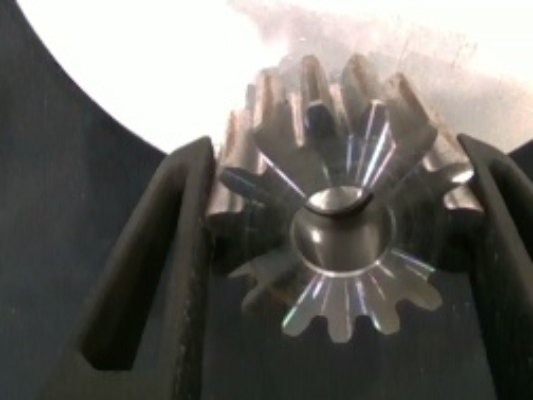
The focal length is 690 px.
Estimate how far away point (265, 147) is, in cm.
10.5
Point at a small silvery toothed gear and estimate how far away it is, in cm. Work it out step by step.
Location: (339, 191)
Opposite edges: (220, 152), (445, 246)
Size in the image = √((445 − 220)² + (246 − 152)²) = 244 px
True size ≈ 3.8 cm
Distance from the camera = focal length × true size ÷ size in the image = 690 × 3.8 ÷ 244 = 10.7 cm
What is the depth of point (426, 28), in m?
0.134
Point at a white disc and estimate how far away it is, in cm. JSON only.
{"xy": [523, 9], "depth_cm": 13.0}
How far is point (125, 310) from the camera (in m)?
0.087
